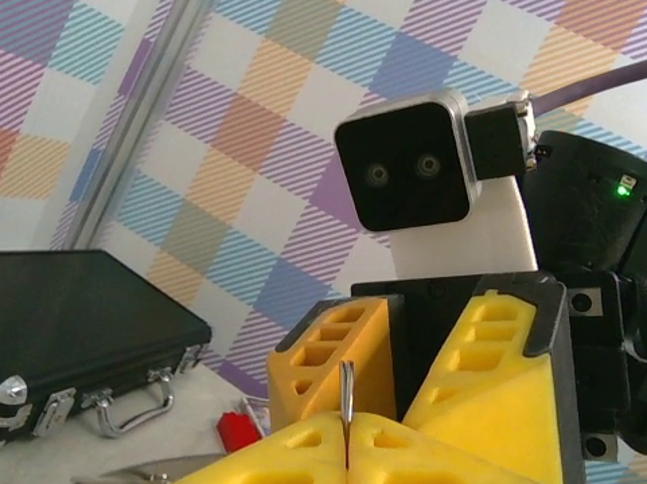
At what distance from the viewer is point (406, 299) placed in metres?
0.181

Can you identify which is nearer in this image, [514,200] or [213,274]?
[514,200]

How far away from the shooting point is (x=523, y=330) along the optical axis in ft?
0.414

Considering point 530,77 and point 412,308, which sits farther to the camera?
point 530,77

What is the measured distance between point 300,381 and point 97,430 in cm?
44.0

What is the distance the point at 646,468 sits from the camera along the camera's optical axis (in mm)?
636

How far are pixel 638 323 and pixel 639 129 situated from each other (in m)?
0.494

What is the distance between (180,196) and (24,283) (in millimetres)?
309

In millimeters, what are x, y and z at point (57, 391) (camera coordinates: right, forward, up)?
(-217, 435, -122)

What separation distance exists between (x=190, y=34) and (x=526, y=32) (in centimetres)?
47.1

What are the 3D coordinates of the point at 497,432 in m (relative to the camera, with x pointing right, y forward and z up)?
(0.035, 0.103, -0.038)

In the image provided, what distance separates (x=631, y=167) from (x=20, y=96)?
660 mm

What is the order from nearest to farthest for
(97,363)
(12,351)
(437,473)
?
(437,473) → (12,351) → (97,363)

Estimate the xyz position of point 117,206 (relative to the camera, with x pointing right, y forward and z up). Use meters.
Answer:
(-0.322, 0.838, 0.056)

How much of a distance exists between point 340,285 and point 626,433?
20.64 inches

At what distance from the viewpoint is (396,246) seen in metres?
0.197

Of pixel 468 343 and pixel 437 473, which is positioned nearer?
pixel 437 473

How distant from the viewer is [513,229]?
0.176 metres

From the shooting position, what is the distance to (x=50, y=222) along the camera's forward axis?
787 mm

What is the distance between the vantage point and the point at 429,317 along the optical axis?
17.8 cm

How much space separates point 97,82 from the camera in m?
0.731

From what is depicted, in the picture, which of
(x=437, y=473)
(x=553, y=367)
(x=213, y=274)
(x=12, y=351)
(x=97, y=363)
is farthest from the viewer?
(x=213, y=274)

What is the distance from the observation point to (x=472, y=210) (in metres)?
0.178
